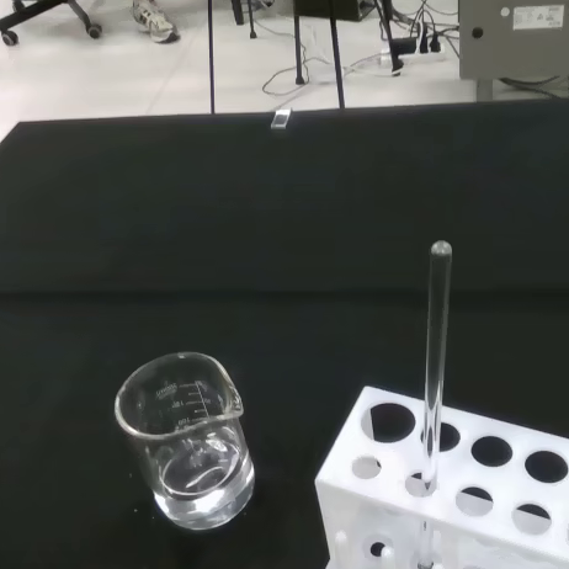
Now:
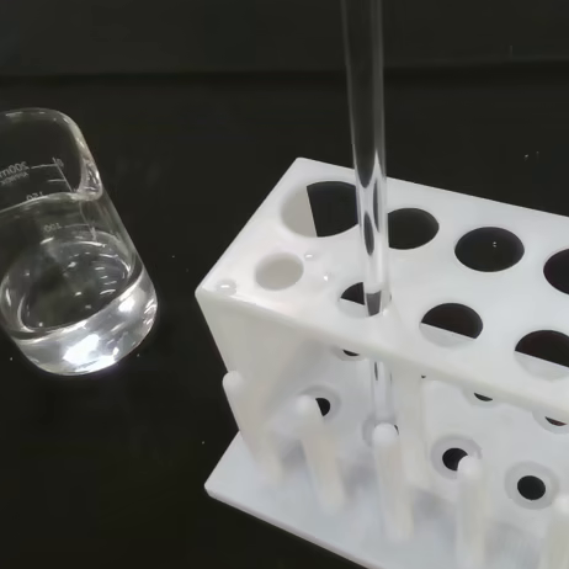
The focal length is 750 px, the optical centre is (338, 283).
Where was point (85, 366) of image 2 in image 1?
[210, 523]
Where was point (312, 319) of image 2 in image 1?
[390, 498]
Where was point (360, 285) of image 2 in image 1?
[418, 475]
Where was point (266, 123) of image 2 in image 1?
[314, 331]
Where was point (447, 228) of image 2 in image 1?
[465, 437]
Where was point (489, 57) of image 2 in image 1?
[470, 281]
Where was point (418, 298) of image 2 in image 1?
[452, 484]
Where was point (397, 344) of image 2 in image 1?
[443, 514]
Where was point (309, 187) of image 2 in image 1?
[374, 407]
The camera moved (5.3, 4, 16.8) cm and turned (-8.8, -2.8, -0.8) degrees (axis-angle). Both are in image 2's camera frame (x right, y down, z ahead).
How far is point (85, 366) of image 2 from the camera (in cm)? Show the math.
Same point in image 1: (210, 523)
Lens distortion: small
With the camera's turn undone = (210, 523) rotated by (8.8, 2.8, 0.8) degrees = (249, 398)
Parallax in x = 249 - 85 = 164 px
Pixels from centre = 249 - 338 = -89 px
Depth = (focal length * move right - pixels from centre * move ahead) / parallax = (750 * 5.3 - (-89) * 16.8) / 164 = (3975 - (-1495.2)) / 164 = 5470.2 / 164 = 33.4 cm
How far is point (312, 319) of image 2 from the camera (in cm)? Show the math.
Same point in image 1: (390, 498)
Lens distortion: small
With the camera's turn undone = (390, 498) rotated by (8.8, 2.8, 0.8) degrees = (423, 379)
Parallax in x = 423 - 312 = 111 px
Pixels from centre = 423 - 338 = 85 px
Depth = (focal length * move right - pixels from centre * move ahead) / parallax = (750 * 5.3 - 85 * 16.8) / 111 = (3975 - 1428) / 111 = 2547 / 111 = 22.9 cm
